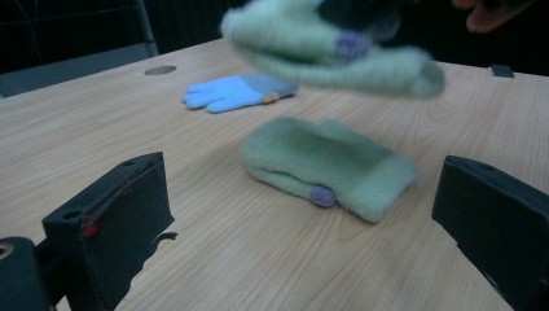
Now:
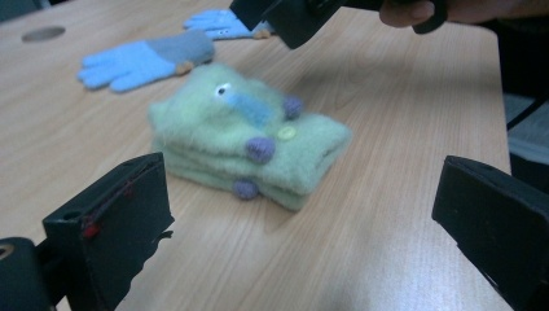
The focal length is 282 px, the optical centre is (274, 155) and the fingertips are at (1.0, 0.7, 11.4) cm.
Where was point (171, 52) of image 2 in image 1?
[260, 85]
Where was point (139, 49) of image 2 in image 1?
[233, 82]
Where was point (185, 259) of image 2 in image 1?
[259, 252]
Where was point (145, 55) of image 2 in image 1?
[238, 86]
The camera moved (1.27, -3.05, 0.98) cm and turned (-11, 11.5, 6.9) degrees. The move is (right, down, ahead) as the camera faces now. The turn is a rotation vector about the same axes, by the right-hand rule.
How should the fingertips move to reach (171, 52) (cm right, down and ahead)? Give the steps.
Match in image 1: (260, 85)
Lens distortion: small
Corrected for the turn = (260, 85) rotated by (11, -11.5, -6.9) degrees = (186, 26)
Parallax in y = 26 - 52 = -26 px
Pixels from centre = 26 - 155 = -129 px
Depth = (focal length × move down - pixels from centre × move ahead) / parallax = (282 × (-3.05) - (-129) × 0.98) / (-26) = (-860.1 - (-126.42)) / (-26) = -733.68 / (-26) = 28.2 cm
Right of the camera = (x - centre x) × depth / focal length = (171 - 274) × 28.2 / 282 = -10.3 cm
Down from the camera = (y - centre y) × depth / focal length = (52 - 155) × 28.2 / 282 = -10.3 cm
Offset = (right, down, depth) - fingertips = (-10.3, -10.3, 28.2) - (1.0, 0.7, 11.4) = (-11.3, -11.0, 16.8) cm
Would closing now pinch that exact spot? no
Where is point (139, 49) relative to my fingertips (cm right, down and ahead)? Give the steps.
Match in image 1: (233, 82)
Lens distortion: small
Corrected for the turn = (233, 82) rotated by (11, -11.5, -6.9) degrees = (154, 24)
Parallax in y = 24 - 49 = -25 px
Pixels from centre = 24 - 155 = -131 px
Depth = (focal length × move down - pixels from centre × move ahead) / parallax = (282 × (-3.05) - (-131) × 0.98) / (-25) = (-860.1 - (-128.38)) / (-25) = -731.72 / (-25) = 29.3 cm
Right of the camera ≈ -14.2 cm
Down from the camera ≈ -11.1 cm
Offset = (right, down, depth) - fingertips = (-14.2, -11.1, 29.3) - (1.0, 0.7, 11.4) = (-15.2, -11.8, 17.9) cm
Would closing now pinch that exact spot? no
